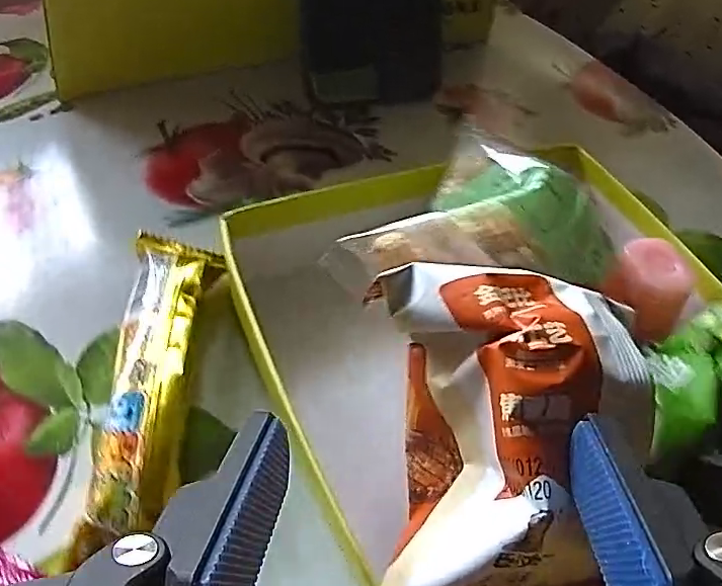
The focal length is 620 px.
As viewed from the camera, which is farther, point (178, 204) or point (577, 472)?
point (178, 204)

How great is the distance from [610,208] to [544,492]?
15.7cm

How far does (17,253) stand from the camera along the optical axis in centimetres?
22.2

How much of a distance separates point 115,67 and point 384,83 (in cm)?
14.3

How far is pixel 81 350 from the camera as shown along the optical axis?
197mm

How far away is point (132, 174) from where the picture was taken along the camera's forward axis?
0.260m

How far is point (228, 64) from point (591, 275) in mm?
235

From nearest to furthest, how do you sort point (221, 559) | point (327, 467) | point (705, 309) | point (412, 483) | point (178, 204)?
1. point (221, 559)
2. point (412, 483)
3. point (327, 467)
4. point (705, 309)
5. point (178, 204)

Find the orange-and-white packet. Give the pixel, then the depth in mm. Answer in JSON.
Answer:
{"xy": [509, 431], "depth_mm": 122}

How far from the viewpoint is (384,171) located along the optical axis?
0.907 ft

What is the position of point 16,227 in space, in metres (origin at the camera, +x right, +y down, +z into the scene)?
(-0.145, -0.026, 0.232)

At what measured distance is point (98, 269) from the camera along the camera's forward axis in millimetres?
222

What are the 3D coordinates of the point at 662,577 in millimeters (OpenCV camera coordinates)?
(38, 38, 68)

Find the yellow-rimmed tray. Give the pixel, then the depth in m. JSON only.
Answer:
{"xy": [327, 381], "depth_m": 0.195}

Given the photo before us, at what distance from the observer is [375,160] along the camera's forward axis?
0.921 feet

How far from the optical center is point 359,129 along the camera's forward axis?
0.298m

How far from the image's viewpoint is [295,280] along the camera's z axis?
0.213 m

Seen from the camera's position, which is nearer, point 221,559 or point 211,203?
point 221,559

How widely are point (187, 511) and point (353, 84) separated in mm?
257
